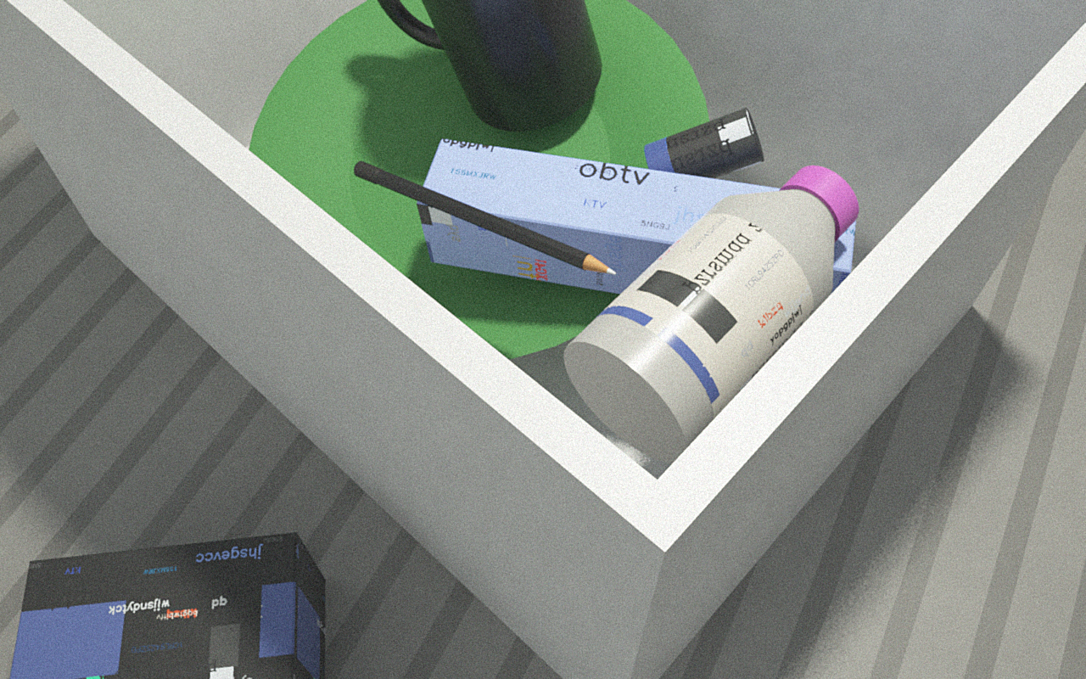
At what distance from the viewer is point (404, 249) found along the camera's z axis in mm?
490

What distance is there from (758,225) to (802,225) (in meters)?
0.016

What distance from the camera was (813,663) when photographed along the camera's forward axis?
17.30 inches

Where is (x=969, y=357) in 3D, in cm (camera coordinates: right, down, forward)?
(22.7, 1.0, 52.3)

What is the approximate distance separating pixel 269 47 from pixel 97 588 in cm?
32.2

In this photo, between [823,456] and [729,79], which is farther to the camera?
[729,79]

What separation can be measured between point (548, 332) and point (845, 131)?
0.193m

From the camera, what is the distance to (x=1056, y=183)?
58.6 cm

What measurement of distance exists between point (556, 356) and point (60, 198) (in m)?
0.317

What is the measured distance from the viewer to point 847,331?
27.2 cm

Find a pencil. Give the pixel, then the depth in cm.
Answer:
[480,218], 40.4 cm

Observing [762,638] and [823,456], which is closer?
[823,456]

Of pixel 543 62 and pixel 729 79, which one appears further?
pixel 729 79

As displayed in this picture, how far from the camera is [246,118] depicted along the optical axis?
23.23 inches

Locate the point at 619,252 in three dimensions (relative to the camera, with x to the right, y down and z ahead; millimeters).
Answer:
(33, -37, 418)

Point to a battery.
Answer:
(708, 148)

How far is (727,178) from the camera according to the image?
0.587 meters

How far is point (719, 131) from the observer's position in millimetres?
445

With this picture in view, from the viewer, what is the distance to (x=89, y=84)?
1.128ft
